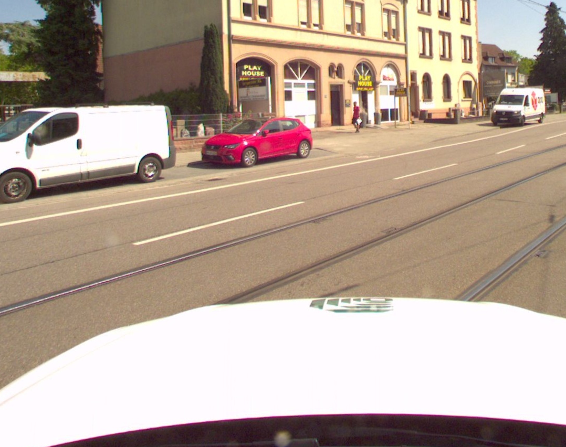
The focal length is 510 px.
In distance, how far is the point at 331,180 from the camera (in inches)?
465

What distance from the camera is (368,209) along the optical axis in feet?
25.9

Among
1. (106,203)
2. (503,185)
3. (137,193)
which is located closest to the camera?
(503,185)

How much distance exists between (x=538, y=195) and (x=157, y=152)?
365 inches

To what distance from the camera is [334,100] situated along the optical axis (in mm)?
29862

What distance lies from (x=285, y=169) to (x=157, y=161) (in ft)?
12.5

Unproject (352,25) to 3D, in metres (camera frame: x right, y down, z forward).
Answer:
(4.31, -12.02, 29.90)

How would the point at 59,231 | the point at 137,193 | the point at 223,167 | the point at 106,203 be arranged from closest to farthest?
the point at 59,231
the point at 106,203
the point at 137,193
the point at 223,167

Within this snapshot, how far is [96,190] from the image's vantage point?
1290 cm

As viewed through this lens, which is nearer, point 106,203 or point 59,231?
point 59,231

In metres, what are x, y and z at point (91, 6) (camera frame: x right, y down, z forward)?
(-11.79, -13.15, 30.99)

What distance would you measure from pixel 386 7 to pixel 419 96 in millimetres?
7129

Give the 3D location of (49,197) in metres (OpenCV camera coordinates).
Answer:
(-5.08, -0.64, 12.12)

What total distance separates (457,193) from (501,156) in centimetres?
672

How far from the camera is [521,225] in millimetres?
6209

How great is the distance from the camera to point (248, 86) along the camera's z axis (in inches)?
920

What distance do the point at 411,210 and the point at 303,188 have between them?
352 cm

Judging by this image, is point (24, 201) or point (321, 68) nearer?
point (24, 201)

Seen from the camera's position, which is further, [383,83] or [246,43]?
[383,83]

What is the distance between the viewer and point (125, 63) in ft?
99.2

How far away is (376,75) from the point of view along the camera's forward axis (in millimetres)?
31904

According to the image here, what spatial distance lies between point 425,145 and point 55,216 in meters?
15.8

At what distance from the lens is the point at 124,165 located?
12.9 m
